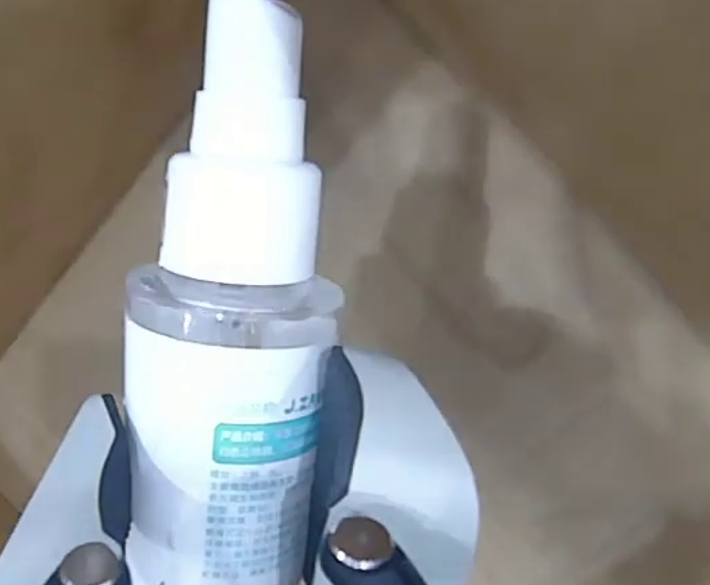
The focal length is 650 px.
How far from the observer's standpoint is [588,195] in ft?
0.574

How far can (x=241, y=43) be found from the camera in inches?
4.00

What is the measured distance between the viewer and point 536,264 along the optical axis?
19.5 cm

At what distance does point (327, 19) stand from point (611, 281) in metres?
0.106

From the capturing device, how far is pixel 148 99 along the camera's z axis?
17.5 centimetres

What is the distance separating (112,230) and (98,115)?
0.057m

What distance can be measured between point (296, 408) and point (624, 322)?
0.122 m

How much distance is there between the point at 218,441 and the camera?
0.335ft

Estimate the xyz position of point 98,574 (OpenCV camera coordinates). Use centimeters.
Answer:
(-3.2, 3.6, 7.7)

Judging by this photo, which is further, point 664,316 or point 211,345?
point 664,316

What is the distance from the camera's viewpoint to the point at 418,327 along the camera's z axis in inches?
7.98

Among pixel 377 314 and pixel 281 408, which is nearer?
pixel 281 408

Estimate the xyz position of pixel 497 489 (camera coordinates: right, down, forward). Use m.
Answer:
(0.043, 0.062, 0.210)

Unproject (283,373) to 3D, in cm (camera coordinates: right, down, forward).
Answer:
(-1.2, 1.3, 10.3)

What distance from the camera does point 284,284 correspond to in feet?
0.352

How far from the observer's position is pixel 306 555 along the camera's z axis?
0.118 meters

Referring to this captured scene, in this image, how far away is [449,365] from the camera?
0.669 ft

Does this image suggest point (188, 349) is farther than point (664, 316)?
No

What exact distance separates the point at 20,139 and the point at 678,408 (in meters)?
0.187

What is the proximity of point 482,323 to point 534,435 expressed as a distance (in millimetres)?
38

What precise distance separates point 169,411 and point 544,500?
5.72 inches
